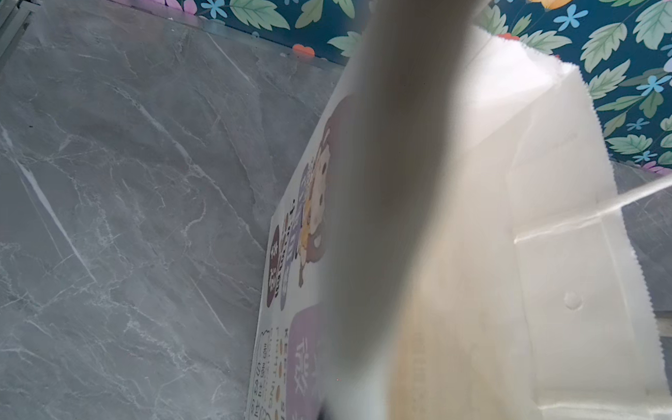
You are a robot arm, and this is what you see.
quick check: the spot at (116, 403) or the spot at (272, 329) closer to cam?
The spot at (272, 329).

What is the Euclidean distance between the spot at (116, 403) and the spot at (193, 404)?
6.0 centimeters.

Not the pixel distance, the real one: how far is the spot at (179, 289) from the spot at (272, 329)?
14.0 centimeters.

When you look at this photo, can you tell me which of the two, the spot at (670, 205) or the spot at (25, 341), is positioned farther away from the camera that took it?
The spot at (670, 205).

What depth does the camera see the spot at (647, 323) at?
12.9 centimeters.

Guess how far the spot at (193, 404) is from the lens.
30.6 centimeters.

